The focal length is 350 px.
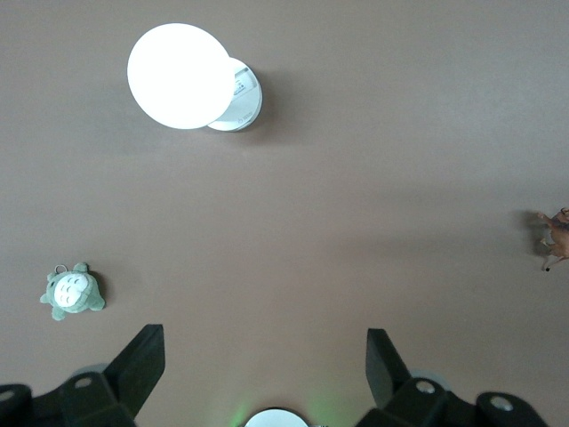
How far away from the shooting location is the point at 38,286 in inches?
26.94

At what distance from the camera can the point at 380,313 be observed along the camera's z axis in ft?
2.180

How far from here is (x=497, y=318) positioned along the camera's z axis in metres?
0.657

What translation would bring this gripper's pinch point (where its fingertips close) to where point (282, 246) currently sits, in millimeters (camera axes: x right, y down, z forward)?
(1, -7, 483)

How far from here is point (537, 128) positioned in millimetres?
588

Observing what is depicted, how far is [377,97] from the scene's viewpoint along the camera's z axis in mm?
589

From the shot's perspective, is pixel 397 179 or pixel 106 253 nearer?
pixel 397 179

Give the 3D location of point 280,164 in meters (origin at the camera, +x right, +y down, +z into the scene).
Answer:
(-0.012, -0.095, 0.618)

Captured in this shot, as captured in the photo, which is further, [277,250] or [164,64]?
[277,250]

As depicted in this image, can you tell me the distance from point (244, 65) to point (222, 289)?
1.333 feet

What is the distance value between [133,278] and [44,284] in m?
0.184

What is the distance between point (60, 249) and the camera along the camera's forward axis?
667 mm

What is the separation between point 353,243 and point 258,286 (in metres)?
0.200

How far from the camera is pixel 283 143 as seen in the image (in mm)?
611

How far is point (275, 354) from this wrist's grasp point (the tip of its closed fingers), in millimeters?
568

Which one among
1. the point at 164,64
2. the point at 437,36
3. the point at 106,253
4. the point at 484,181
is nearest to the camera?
the point at 164,64

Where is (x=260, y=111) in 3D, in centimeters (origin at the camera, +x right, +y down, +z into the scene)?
(-4.8, -18.5, 60.2)

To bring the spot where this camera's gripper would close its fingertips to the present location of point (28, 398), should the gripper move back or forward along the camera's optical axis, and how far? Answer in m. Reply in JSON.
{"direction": "back", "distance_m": 0.065}

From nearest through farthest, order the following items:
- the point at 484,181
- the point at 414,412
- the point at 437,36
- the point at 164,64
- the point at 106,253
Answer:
the point at 414,412 < the point at 164,64 < the point at 437,36 < the point at 484,181 < the point at 106,253

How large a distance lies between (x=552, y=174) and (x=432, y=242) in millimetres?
236

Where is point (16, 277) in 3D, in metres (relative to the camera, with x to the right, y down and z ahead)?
(-0.541, 0.119, 0.682)

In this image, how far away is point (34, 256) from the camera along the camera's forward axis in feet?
2.205

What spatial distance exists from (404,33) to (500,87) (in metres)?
0.187

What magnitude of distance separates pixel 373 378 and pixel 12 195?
0.765 metres

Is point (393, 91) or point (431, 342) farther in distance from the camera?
point (431, 342)

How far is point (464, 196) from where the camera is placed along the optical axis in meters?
0.615

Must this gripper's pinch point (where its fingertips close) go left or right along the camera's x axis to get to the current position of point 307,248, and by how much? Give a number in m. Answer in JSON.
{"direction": "right", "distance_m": 0.047}
